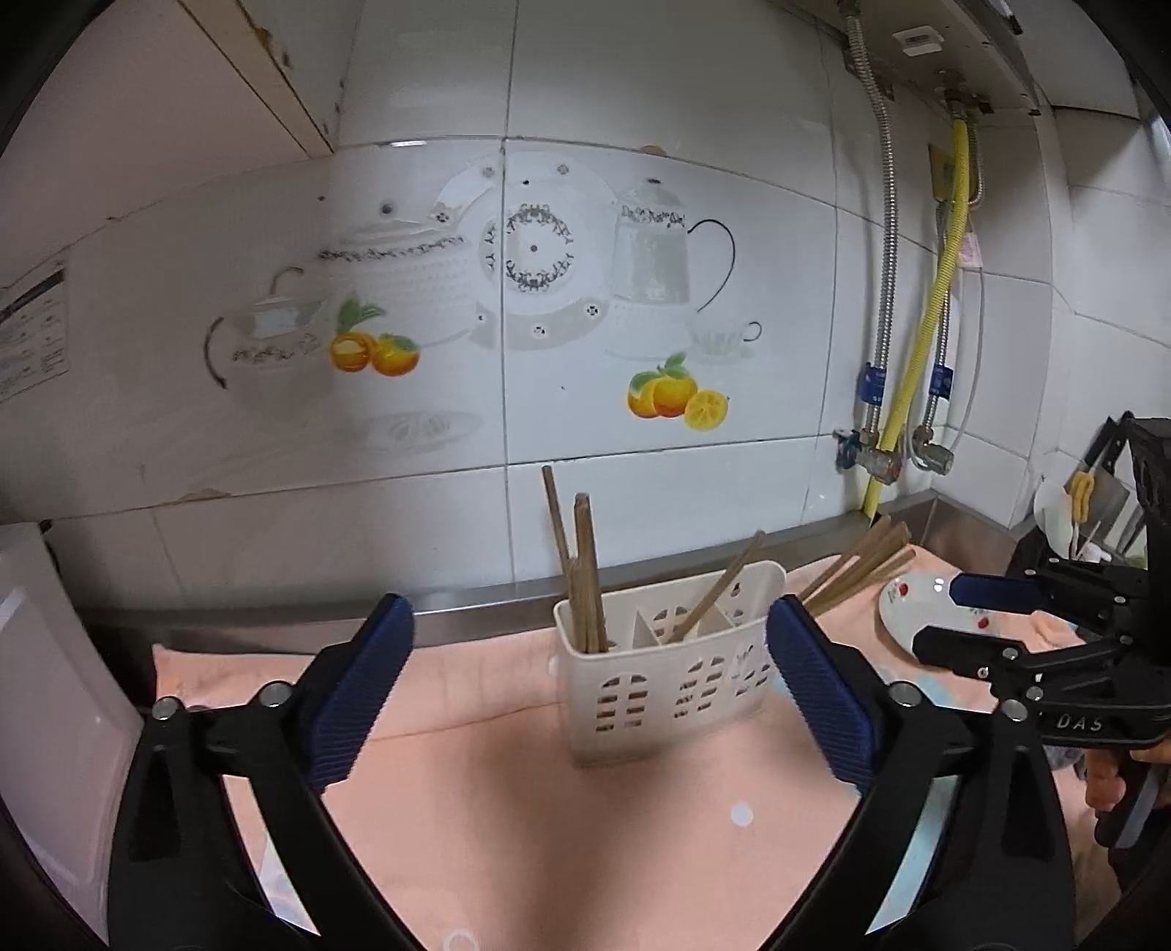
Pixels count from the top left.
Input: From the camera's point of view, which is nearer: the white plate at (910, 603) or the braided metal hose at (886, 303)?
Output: braided metal hose
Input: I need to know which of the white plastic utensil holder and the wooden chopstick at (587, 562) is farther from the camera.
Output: white plastic utensil holder
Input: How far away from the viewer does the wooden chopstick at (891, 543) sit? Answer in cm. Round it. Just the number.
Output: 27
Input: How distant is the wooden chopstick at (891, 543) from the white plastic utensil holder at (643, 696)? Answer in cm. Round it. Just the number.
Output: 21
